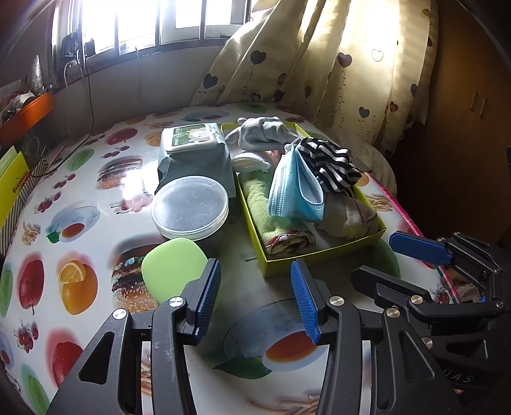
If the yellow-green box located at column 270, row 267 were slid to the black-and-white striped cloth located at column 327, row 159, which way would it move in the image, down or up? up
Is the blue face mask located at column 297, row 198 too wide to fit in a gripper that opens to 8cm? No.
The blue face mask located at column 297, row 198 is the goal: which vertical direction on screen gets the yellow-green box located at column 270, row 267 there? up
